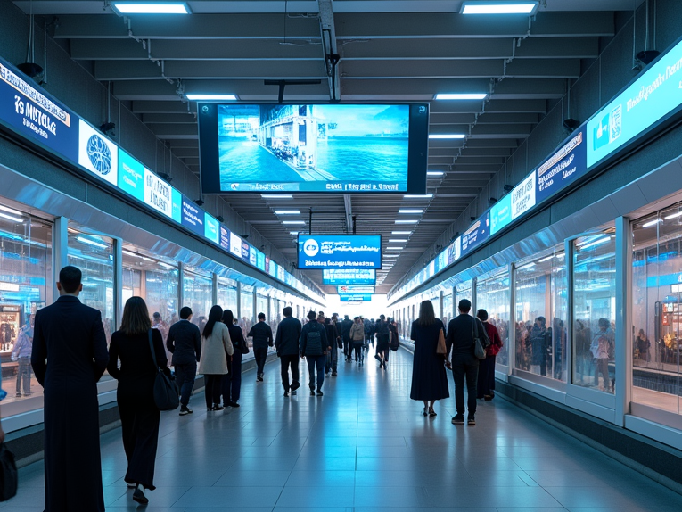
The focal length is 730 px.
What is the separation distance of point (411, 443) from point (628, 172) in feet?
11.9

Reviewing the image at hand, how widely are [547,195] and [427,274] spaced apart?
57.1 feet

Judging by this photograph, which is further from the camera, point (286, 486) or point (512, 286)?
point (512, 286)

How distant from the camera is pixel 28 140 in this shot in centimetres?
698

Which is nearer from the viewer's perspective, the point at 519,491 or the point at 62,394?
the point at 62,394

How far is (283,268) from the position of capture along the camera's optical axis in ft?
109

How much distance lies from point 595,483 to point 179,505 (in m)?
3.33

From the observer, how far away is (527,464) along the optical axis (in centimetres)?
681

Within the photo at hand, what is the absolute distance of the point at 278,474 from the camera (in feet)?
20.6

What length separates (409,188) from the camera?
8.19 m

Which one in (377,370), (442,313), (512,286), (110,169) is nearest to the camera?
(110,169)

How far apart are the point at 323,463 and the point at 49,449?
9.03ft

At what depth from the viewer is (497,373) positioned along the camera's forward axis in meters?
14.1

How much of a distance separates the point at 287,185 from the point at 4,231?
9.40 ft

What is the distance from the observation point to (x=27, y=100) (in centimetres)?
691

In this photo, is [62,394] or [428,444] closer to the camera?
[62,394]

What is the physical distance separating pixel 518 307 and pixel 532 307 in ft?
3.09

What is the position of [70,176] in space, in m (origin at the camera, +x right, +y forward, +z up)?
(-3.07, 8.39, 0.91)

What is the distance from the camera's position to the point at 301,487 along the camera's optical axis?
582 cm

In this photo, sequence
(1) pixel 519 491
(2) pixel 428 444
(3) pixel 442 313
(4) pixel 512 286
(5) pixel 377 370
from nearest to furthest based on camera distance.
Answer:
1. (1) pixel 519 491
2. (2) pixel 428 444
3. (4) pixel 512 286
4. (5) pixel 377 370
5. (3) pixel 442 313

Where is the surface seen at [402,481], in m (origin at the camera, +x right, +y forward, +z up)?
(0.50, 6.04, -1.84)

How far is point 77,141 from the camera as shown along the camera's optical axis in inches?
323

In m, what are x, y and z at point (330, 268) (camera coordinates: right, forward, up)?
(-0.27, 18.41, -0.30)
